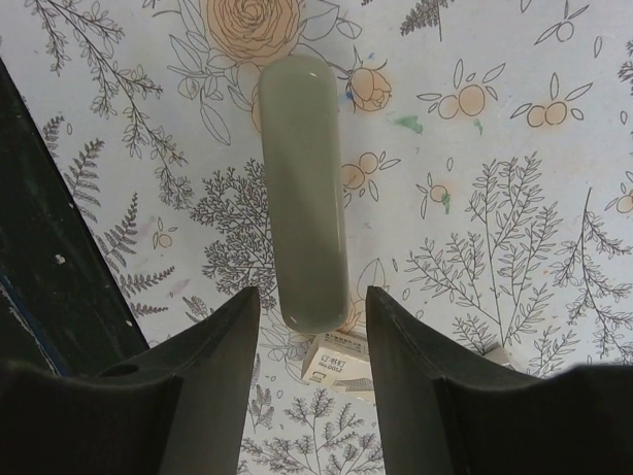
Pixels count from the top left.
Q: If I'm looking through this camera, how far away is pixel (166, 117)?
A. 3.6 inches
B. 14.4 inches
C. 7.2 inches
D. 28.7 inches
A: C. 7.2 inches
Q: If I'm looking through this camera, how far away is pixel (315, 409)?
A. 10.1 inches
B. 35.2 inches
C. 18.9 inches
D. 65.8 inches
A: A. 10.1 inches
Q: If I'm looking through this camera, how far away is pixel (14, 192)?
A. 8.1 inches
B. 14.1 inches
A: A. 8.1 inches
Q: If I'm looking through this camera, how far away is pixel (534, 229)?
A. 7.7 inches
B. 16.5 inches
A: A. 7.7 inches
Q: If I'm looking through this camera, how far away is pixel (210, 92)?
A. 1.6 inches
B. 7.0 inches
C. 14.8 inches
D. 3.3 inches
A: B. 7.0 inches
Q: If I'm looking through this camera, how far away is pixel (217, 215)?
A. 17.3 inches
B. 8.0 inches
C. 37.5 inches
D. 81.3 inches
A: B. 8.0 inches
